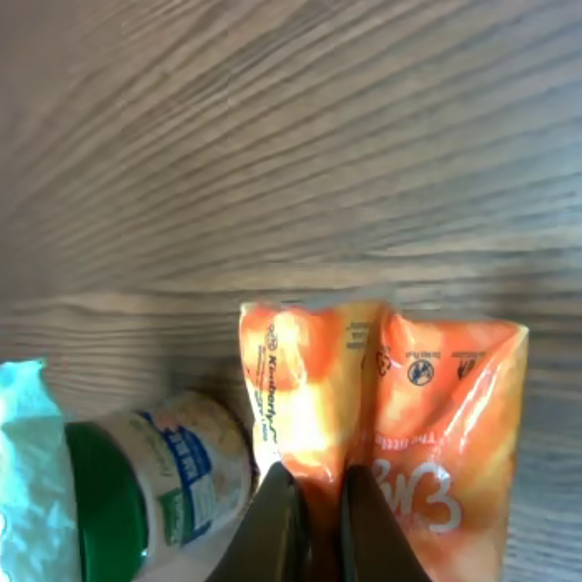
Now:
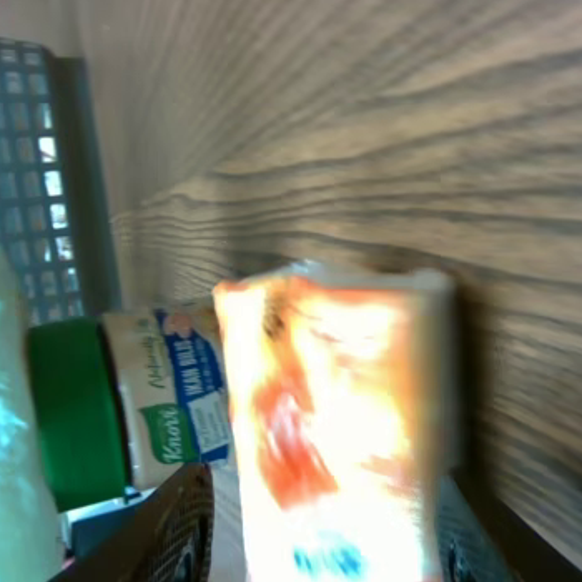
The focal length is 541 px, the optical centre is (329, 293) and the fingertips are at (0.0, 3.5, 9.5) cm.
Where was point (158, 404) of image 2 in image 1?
[170, 491]
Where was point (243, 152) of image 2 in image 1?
[194, 275]
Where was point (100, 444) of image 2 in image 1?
[129, 534]
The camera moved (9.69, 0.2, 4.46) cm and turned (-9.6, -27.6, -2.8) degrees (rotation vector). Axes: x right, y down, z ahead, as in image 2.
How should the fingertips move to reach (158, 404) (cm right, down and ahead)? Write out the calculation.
Same point in image 1: (170, 491)
Lens distortion: small
With the camera's turn undone = (170, 491) rotated by (9.6, 27.6, 2.8) degrees = (431, 387)
Disparity in x = 431 − 158 = 273 px
Pixels from centre = 431 − 329 = 102 px
Depth = (focal length × move right − pixels from centre × move ahead) / disparity = (541 × 9.69 − 102 × 4.46) / 273 = (5242.29 − 454.92) / 273 = 4787.37 / 273 = 17.5 cm
Right of the camera = (x − centre x) × depth / focal length = (158 − 329) × 17.5 / 541 = -5.5 cm
Down from the camera = (y − centre y) × depth / focal length = (404 − 293) × 17.5 / 541 = 3.6 cm
Offset = (right, down, depth) − fingertips = (-5.5, 3.6, 17.5) − (0.0, 3.5, 9.5) = (-5.5, 0.1, 8.0) cm
Would the fingertips close on that exact spot? no
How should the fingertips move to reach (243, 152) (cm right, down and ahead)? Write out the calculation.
Same point in image 1: (194, 275)
Lens distortion: small
With the camera's turn undone = (194, 275) rotated by (9.6, 27.6, 2.8) degrees = (464, 181)
Disparity in x = 464 − 243 = 221 px
Pixels from centre = 464 − 329 = 135 px
Depth = (focal length × move right − pixels from centre × move ahead) / disparity = (541 × 9.69 − 135 × 4.46) / 221 = (5242.29 − 602.1) / 221 = 4640.19 / 221 = 21.0 cm
Right of the camera = (x − centre x) × depth / focal length = (243 − 329) × 21.0 / 541 = -3.3 cm
Down from the camera = (y − centre y) × depth / focal length = (152 − 293) × 21.0 / 541 = -5.5 cm
Offset = (right, down, depth) − fingertips = (-3.3, -5.5, 21.0) − (0.0, 3.5, 9.5) = (-3.3, -9.0, 11.5) cm
Would the fingertips close on that exact spot? no
